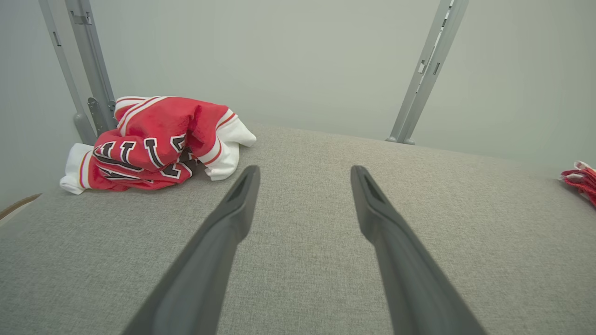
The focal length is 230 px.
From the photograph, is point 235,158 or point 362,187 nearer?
point 362,187

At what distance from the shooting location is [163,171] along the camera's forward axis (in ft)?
0.868

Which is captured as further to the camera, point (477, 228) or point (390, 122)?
point (390, 122)

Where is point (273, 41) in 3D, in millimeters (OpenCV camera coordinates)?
(-68, -343, 652)

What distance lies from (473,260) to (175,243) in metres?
0.310

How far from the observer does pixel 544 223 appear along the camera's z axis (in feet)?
0.981

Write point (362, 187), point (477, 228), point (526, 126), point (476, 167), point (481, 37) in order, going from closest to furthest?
point (362, 187) < point (477, 228) < point (476, 167) < point (481, 37) < point (526, 126)

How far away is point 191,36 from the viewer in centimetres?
65.2

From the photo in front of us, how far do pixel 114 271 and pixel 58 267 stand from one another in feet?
0.166

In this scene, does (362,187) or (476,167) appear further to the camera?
(476,167)

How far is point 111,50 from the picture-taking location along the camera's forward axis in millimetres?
678

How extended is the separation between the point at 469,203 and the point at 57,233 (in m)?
0.494

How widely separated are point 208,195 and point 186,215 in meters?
0.035

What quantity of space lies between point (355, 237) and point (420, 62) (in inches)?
25.31

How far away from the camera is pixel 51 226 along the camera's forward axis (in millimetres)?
221

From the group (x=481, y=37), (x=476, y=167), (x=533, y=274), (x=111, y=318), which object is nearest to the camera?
(x=111, y=318)

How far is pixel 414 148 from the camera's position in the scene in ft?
1.567

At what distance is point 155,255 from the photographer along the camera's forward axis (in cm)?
20.6

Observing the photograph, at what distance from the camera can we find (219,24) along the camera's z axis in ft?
2.076

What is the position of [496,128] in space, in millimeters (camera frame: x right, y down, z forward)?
(694, -110, 766)

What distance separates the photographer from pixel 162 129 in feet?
0.784

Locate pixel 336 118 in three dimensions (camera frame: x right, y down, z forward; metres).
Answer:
(0.134, -0.142, 0.773)

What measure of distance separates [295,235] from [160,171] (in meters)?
0.172
